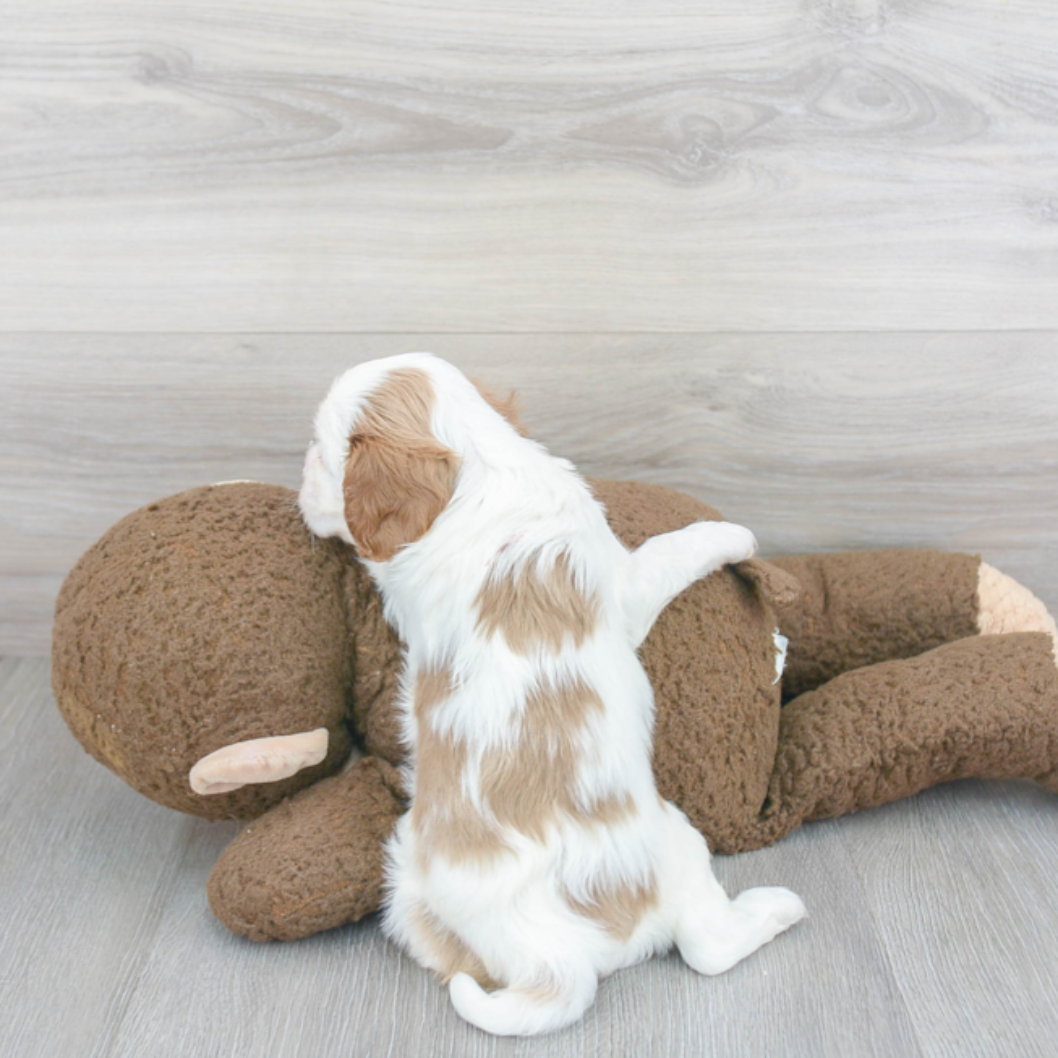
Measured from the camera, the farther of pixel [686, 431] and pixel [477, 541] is pixel [686, 431].
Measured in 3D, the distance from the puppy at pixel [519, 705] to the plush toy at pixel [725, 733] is 0.118 m.
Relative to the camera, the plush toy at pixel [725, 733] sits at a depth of 0.706 m.
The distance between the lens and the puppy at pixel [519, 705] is 0.635 m.
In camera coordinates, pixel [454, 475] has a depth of 0.644 m.
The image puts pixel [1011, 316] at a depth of 0.805 m.
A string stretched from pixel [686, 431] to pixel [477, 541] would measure 0.225 m.
